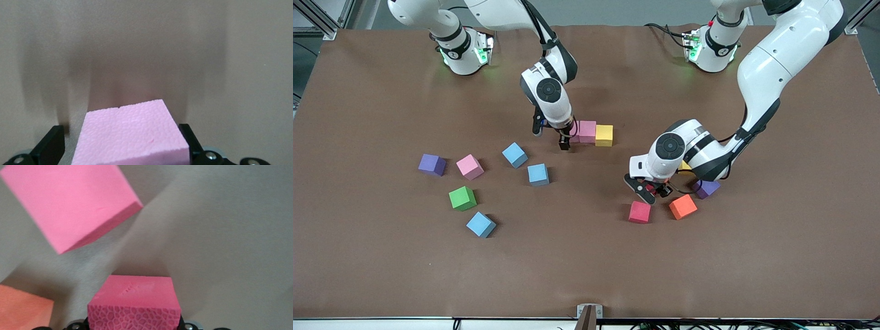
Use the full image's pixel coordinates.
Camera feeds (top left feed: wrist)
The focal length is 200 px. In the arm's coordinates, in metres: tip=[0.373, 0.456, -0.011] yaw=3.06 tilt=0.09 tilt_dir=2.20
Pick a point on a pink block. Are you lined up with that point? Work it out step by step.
Pink block: at (129, 139)
Going straight down, the gripper lands at: (121, 127)
Error right in the image ~ 0.005 m
Error up in the image ~ 0.022 m (as if seen from straight overhead; perspective puts the point's pixel below the landing spot)
Image right, in the arm's axes = (cos(yaw), sin(yaw)) = (cos(3.06), sin(3.06)) = (-0.997, 0.082)
Image up, in the arm's axes = (-sin(yaw), cos(yaw)) = (-0.082, -0.997)
Move = error right * image right + error up * image up = 0.005 * (-0.997, 0.082) + 0.022 * (-0.082, -0.997) = (-0.007, -0.022) m
Target = tip + move = (0.373, 0.456) + (-0.007, -0.022) = (0.366, 0.434) m
Length of the move = sqrt((-0.007)**2 + (-0.022)**2) = 0.023 m
Lined up (within 0.02 m)? 0.023 >= 0.02, so no
